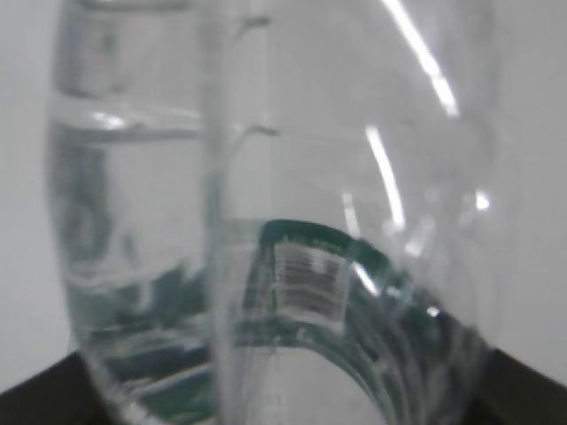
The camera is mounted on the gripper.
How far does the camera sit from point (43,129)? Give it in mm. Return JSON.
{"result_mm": 392}
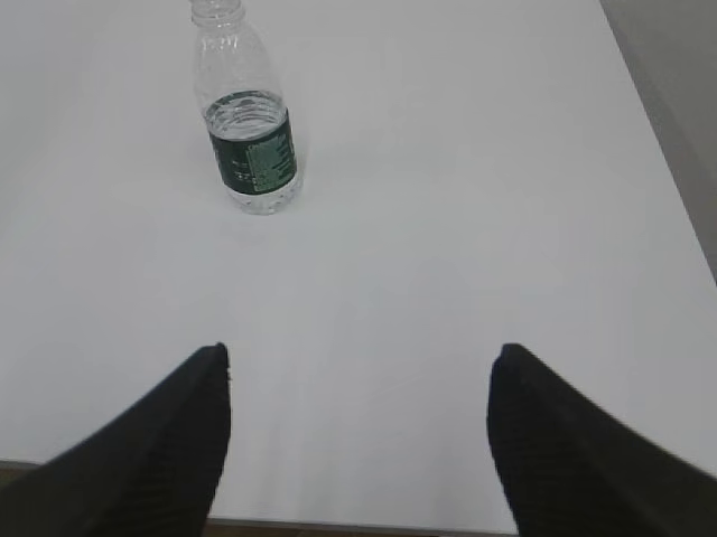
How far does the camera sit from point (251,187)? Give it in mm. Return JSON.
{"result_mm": 417}
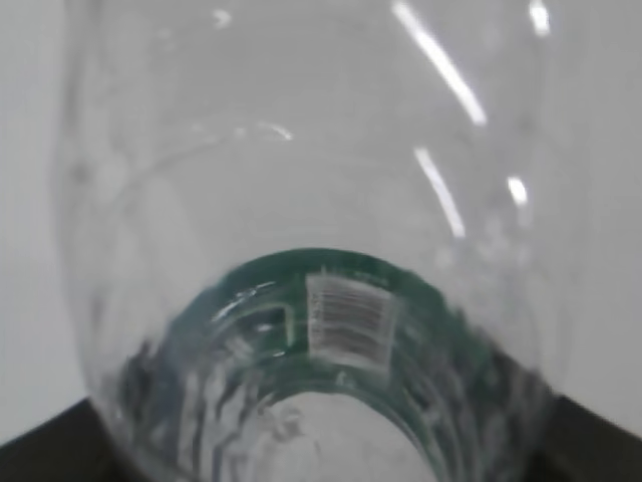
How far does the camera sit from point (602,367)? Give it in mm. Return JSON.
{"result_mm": 327}
